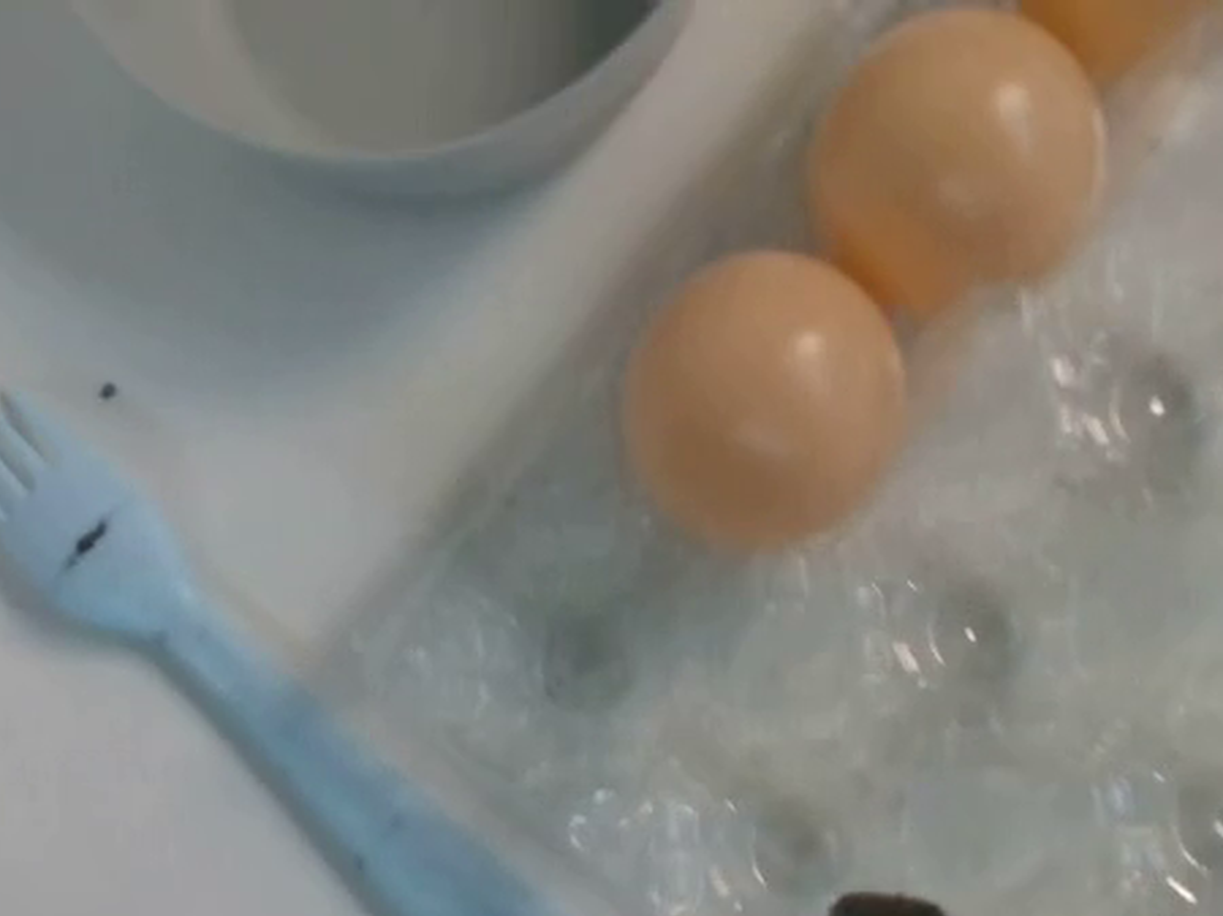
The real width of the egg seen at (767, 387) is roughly 46 mm.
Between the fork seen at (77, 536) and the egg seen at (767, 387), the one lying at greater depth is the fork.
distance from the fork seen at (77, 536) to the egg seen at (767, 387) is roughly 149 mm
